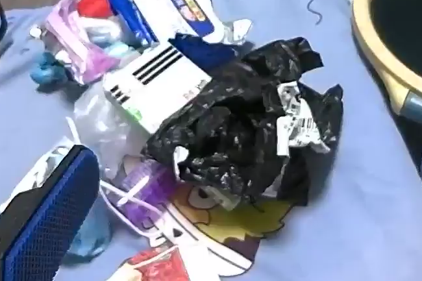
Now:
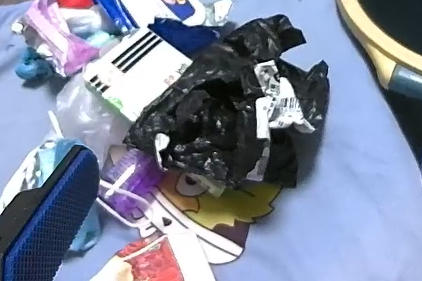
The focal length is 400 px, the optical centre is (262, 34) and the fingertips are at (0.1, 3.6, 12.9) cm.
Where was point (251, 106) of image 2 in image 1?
[272, 124]
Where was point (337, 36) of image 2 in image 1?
[352, 60]
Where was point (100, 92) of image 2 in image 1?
[120, 102]
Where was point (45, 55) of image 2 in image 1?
[64, 62]
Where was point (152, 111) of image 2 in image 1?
[171, 125]
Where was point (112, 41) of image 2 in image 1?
[132, 52]
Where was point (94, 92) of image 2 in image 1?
[113, 102]
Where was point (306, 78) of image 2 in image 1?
[321, 100]
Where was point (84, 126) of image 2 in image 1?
[101, 134]
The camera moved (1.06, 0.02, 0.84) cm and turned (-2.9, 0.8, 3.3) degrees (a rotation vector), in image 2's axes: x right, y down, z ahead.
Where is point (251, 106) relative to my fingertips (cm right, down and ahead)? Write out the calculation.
Match in image 1: (272, 124)
Lens distortion: small
With the camera's turn undone = (272, 124) rotated by (2.9, -0.8, -3.3) degrees = (271, 102)
Disparity in x = 271 - 251 = 20 px
Pixels from centre = 271 - 262 = 9 px
Depth = (focal length * move right - pixels from centre * move ahead) / disparity = (400 * 1.06 - 9 * 0.84) / 20 = (424 - 7.56) / 20 = 416.44 / 20 = 20.8 cm
Right of the camera = (x - centre x) * depth / focal length = (251 - 262) * 20.8 / 400 = -0.6 cm
Down from the camera = (y - centre y) * depth / focal length = (106 - 34) * 20.8 / 400 = 3.7 cm
From the fingertips = (right, down, depth) - fingertips = (-0.6, 3.7, 20.8) - (0.1, 3.6, 12.9) = (-0.7, 0.1, 7.9) cm
Between the fingers? no
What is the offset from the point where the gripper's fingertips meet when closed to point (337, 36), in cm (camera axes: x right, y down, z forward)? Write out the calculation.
Match in image 1: (352, 60)
Lens distortion: small
With the camera's turn undone = (352, 60) rotated by (2.9, -0.8, -3.3) degrees = (347, 35)
Disparity in x = 347 - 337 = 10 px
Pixels from centre = 347 - 262 = 85 px
Depth = (focal length * move right - pixels from centre * move ahead) / disparity = (400 * 1.06 - 85 * 0.84) / 10 = (424 - 71.4) / 10 = 352.6 / 10 = 35.3 cm
Right of the camera = (x - centre x) * depth / focal length = (337 - 262) * 35.3 / 400 = 6.6 cm
Down from the camera = (y - centre y) * depth / focal length = (36 - 34) * 35.3 / 400 = 0.2 cm
From the fingertips = (right, down, depth) - fingertips = (6.6, 0.2, 35.3) - (0.1, 3.6, 12.9) = (6.5, -3.4, 22.4) cm
Between the fingers? no
